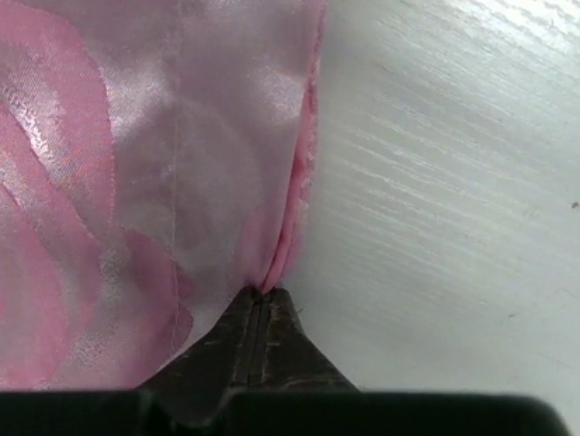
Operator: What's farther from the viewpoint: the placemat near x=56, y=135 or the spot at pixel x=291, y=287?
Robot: As for the placemat near x=56, y=135 and the spot at pixel x=291, y=287, the farther away is the spot at pixel x=291, y=287.
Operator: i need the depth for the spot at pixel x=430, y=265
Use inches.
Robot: Measured from the camera, the spot at pixel x=430, y=265 is 6 in away.
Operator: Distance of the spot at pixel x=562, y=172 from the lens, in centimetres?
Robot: The estimated depth of the spot at pixel x=562, y=172 from the camera is 13 cm.
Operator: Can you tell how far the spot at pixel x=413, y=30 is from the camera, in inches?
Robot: In camera coordinates, the spot at pixel x=413, y=30 has a depth of 5 in.
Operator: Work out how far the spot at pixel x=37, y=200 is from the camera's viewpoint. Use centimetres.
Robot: The depth of the spot at pixel x=37, y=200 is 13 cm.
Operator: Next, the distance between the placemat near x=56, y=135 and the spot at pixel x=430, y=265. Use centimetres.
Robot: The distance separating the placemat near x=56, y=135 and the spot at pixel x=430, y=265 is roughly 10 cm.
